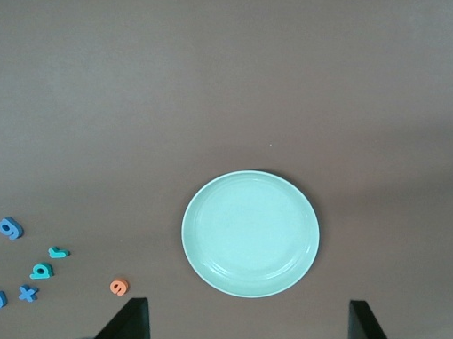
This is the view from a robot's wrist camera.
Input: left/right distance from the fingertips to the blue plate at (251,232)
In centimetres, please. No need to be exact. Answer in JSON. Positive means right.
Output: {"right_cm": -2}
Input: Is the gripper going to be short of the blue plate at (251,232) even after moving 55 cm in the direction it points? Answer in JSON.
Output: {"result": false}
